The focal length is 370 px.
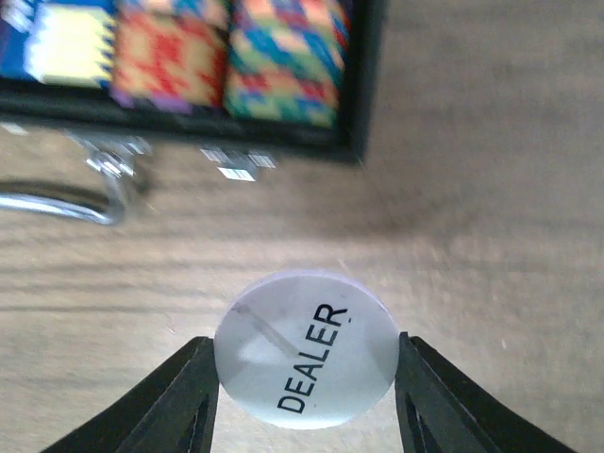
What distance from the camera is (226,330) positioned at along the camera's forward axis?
0.303ft

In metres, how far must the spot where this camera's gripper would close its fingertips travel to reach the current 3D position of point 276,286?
0.022

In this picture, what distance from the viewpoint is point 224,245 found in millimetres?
173

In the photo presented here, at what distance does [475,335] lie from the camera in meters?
0.164

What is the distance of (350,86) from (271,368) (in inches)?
3.68

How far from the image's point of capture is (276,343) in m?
0.093

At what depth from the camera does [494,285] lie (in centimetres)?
16.1

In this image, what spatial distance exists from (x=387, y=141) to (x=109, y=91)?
4.41 inches

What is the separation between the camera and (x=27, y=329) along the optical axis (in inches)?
7.52

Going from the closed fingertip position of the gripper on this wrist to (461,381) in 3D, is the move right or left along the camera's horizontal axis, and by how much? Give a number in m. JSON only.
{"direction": "right", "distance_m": 0.028}

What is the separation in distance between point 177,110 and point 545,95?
0.475ft

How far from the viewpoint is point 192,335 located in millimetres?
180

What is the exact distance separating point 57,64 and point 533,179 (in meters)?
0.197

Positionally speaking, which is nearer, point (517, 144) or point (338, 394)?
point (338, 394)

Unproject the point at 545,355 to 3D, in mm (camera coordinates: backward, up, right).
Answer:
(-161, -57, 109)

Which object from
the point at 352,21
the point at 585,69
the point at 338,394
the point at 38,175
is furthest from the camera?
the point at 38,175

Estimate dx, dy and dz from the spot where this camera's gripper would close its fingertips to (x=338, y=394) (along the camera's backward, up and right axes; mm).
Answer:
(-2, -10, 8)

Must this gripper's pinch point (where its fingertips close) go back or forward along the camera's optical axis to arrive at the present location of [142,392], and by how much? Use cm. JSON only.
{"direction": "back", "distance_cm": 3.2}

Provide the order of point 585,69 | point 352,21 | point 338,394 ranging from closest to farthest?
point 338,394, point 352,21, point 585,69

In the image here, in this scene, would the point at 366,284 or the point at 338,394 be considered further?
the point at 366,284

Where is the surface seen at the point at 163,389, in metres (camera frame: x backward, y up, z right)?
(-0.064, -0.029, -0.024)

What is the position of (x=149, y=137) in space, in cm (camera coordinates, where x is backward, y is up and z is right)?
(-13.6, 3.3, -5.6)

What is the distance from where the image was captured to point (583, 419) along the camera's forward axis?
163 mm

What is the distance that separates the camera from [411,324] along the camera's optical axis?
167 mm

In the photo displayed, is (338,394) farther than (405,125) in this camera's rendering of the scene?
No

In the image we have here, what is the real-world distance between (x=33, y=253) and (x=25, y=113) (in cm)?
7.9

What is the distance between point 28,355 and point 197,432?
0.167 meters
